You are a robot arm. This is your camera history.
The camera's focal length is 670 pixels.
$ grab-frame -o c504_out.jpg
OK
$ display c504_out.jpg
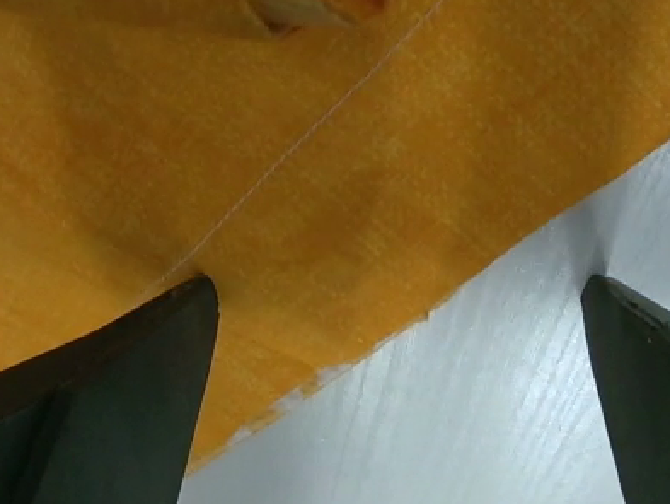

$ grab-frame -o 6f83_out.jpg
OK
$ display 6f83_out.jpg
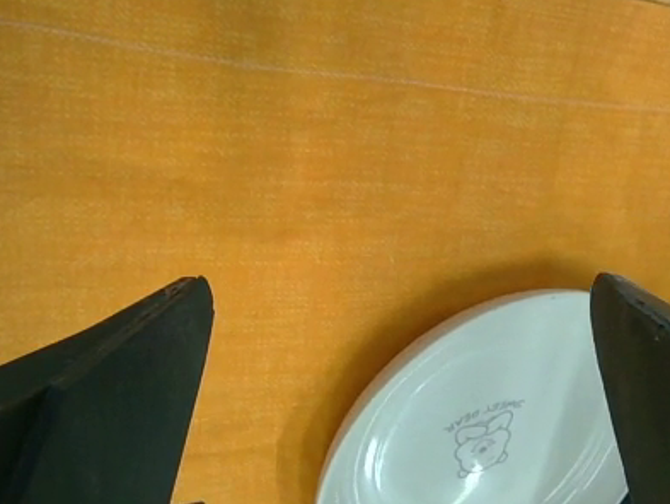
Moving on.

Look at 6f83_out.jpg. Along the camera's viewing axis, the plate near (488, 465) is 35 cm out.
